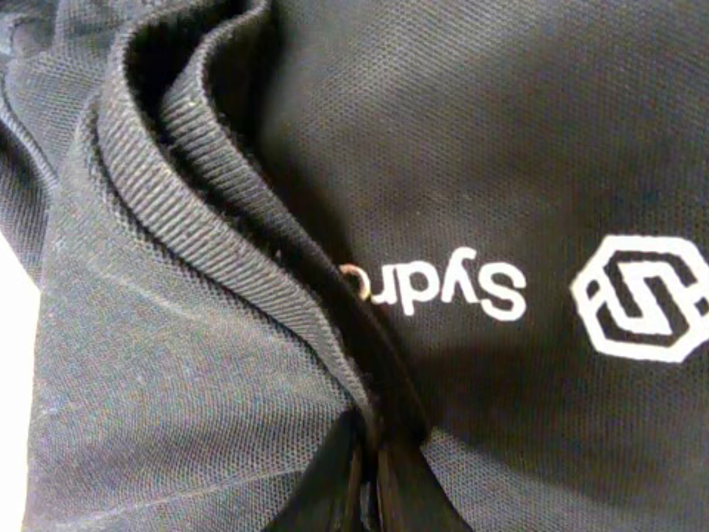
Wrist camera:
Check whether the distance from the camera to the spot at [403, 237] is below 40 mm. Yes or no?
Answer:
no
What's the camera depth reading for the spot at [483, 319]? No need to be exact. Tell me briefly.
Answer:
The depth at the spot at [483, 319] is 97 mm.
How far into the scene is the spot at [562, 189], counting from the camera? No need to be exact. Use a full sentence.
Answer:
Seen from the camera, the spot at [562, 189] lies at a depth of 88 mm.
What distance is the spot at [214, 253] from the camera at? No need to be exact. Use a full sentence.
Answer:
By my estimate, the spot at [214, 253] is 100 mm from the camera.
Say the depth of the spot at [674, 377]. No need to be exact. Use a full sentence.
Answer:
The camera sees the spot at [674, 377] at a depth of 87 mm.
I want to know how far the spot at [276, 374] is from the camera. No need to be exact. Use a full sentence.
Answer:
In camera coordinates, the spot at [276, 374] has a depth of 107 mm.
